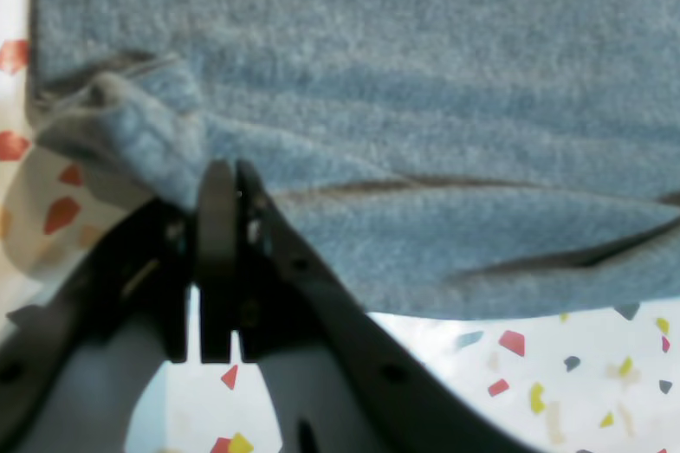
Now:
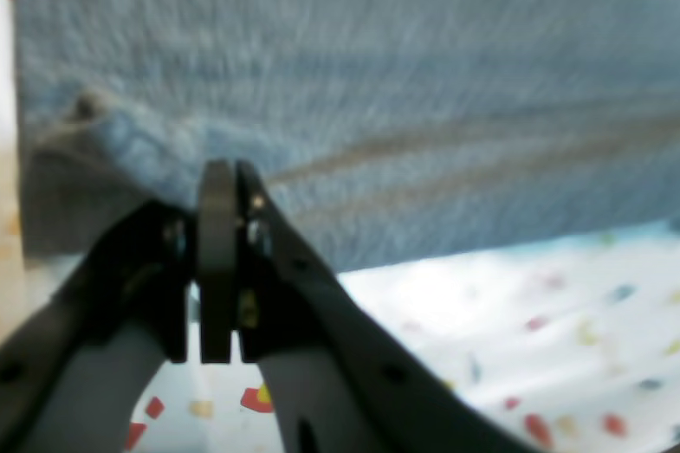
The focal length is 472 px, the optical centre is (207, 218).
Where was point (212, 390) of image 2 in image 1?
[181, 441]
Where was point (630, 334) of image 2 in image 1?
[572, 403]
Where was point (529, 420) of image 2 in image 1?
out of view
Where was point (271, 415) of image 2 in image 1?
out of view
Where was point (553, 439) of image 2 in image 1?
out of view
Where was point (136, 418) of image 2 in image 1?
out of view
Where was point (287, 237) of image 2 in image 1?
on the gripper
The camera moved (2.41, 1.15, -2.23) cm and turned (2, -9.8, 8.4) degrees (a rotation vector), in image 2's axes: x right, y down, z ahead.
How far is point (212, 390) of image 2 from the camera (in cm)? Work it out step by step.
Same point in image 1: (181, 441)
Lens distortion: small
With the camera's turn undone = (181, 441) rotated by (-2, 9.8, -8.4) degrees = (297, 460)
Shift in x = 297 - 212 = 85 px
Pixels from centre = 297 - 207 = 90 px
Depth = (focal length * move right - pixels from centre * move ahead) / shift = (472 * 2.41 - 90 * (-2.23)) / 85 = (1137.52 - (-200.7)) / 85 = 1338.22 / 85 = 15.7 cm
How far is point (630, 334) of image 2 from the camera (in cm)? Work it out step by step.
Same point in image 1: (572, 403)
Lens distortion: small
With the camera's turn undone = (572, 403) rotated by (-2, 9.8, -8.4) degrees = (760, 384)
Shift in x = 760 - 630 = 130 px
Pixels from centre = 760 - 207 = 553 px
Depth = (focal length * move right - pixels from centre * move ahead) / shift = (472 * 2.41 - 553 * (-2.23)) / 130 = (1137.52 - (-1233.19)) / 130 = 2370.71 / 130 = 18.2 cm
